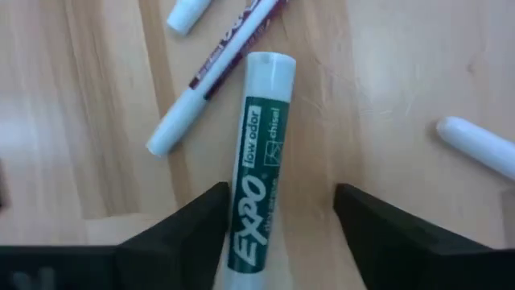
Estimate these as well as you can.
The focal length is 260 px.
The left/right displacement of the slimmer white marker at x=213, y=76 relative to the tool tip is 2.6 centimeters to the left.
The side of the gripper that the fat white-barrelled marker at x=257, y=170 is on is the left.
